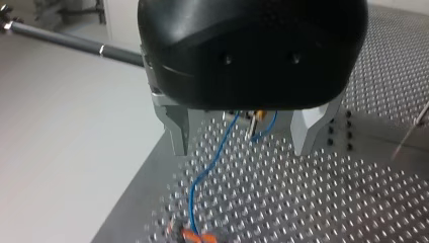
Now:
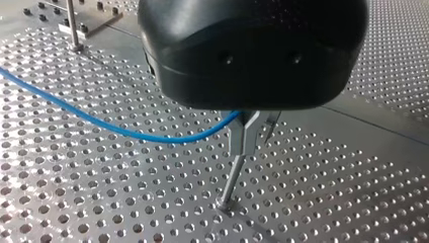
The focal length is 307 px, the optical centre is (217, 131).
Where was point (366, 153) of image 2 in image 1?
out of view
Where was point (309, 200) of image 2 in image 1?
out of view
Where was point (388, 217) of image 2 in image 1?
out of view
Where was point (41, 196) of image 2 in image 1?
out of view
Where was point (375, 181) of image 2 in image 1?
out of view
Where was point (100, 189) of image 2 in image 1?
out of view
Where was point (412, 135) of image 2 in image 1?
out of view
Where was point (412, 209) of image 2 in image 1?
out of view
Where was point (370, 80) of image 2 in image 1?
out of view
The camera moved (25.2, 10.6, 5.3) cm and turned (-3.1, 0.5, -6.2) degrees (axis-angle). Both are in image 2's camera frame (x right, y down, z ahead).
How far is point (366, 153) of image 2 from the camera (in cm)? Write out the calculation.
In image 1: out of view, so can't triangulate
Estimated depth: about 39.7 cm
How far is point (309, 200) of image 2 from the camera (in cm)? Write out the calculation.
In image 1: out of view, so can't triangulate
Estimated depth: about 32.6 cm
